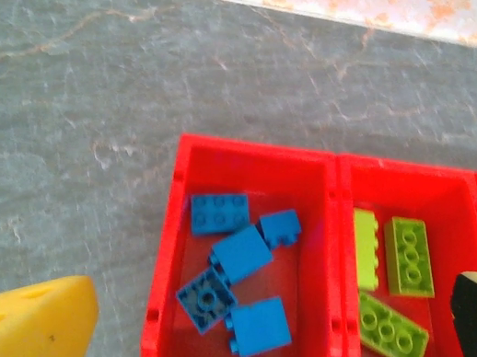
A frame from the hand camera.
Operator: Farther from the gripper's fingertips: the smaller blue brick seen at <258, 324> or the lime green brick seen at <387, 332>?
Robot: lime green brick
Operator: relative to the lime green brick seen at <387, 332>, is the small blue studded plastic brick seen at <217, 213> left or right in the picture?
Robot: left
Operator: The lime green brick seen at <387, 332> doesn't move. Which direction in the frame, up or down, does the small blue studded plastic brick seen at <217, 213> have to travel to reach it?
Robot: down
